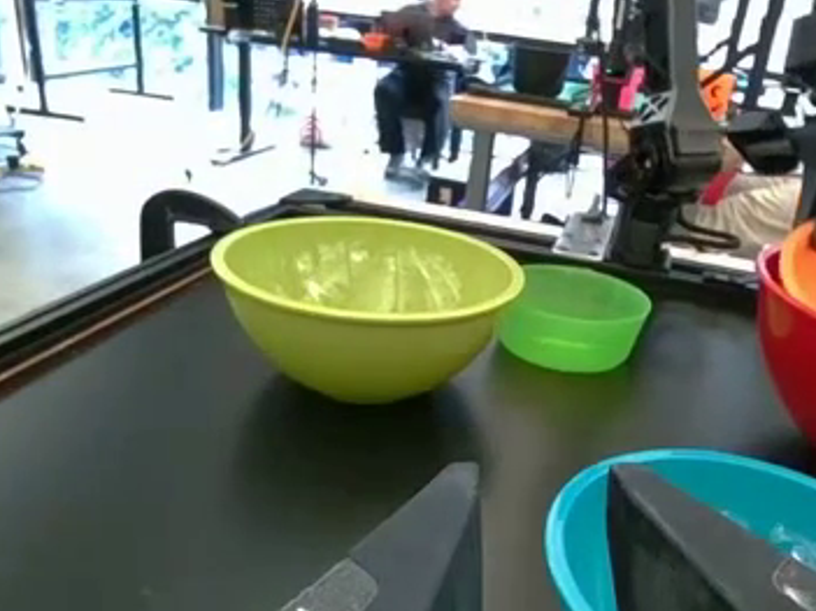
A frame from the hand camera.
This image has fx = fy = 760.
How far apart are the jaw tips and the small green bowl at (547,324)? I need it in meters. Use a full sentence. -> Right now, the small green bowl at (547,324) is 0.422 meters from the gripper tips.
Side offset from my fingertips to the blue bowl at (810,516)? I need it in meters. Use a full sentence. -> Laterally, the blue bowl at (810,516) lies away from the gripper tips by 0.133 meters to the right.
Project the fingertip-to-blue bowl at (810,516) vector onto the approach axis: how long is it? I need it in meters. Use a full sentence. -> The axial distance from the jaws to the blue bowl at (810,516) is 0.183 meters.
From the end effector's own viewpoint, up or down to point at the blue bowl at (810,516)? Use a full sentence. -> From the wrist cam's viewpoint, getting the tool on the blue bowl at (810,516) means going down.
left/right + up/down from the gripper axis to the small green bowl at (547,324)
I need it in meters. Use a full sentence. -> The sideways and vertical offset from the gripper's axis to the small green bowl at (547,324) is 0.040 meters to the right and 0.098 meters down.
